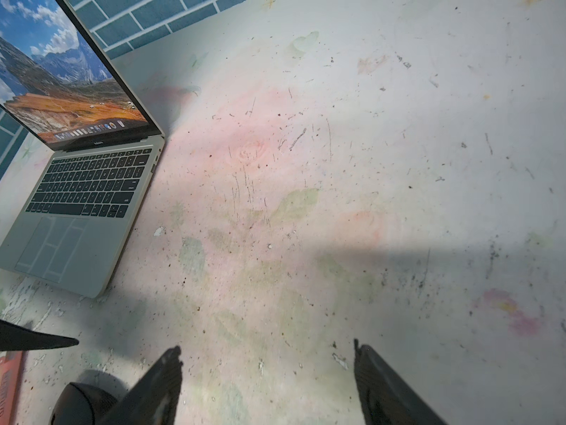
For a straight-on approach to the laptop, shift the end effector 286 mm left and 131 mm up.
